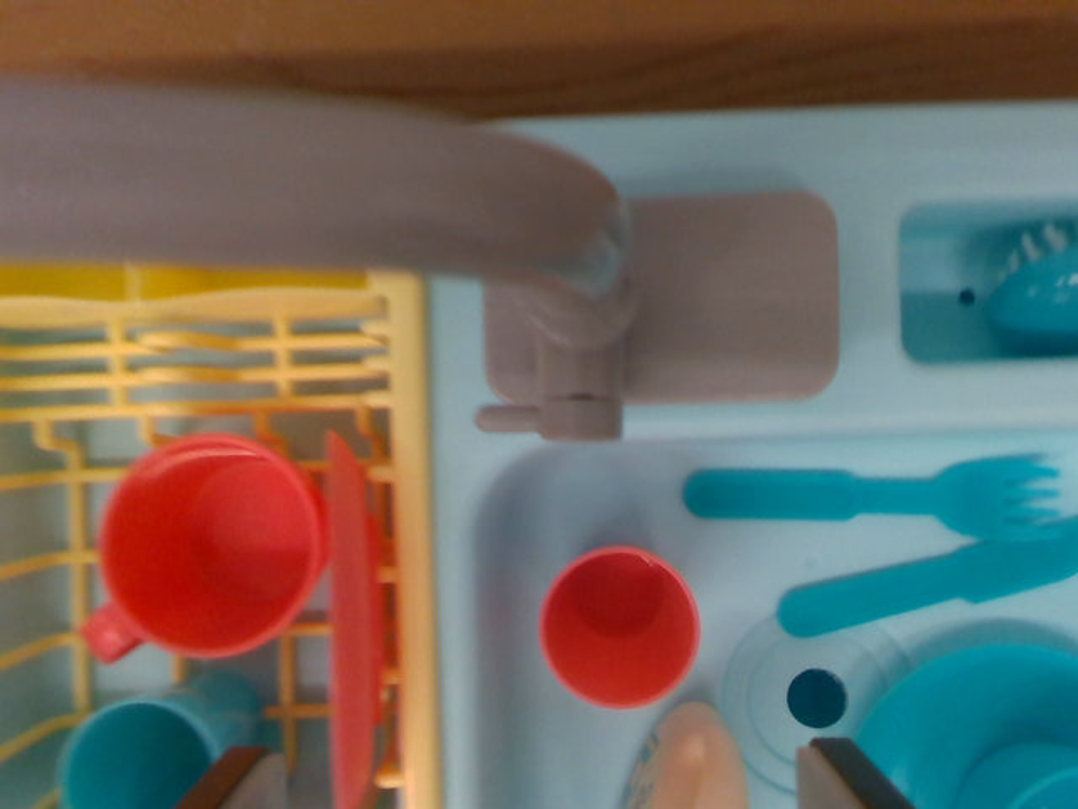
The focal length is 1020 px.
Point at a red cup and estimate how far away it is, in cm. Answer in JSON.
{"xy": [620, 626], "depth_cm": 31.4}
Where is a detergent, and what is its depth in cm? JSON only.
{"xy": [688, 762], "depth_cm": 27.5}
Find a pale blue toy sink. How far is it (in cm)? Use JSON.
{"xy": [507, 540], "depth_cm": 29.8}
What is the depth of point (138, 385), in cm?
29.5
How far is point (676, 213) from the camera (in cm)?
23.7
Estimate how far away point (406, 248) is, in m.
0.108
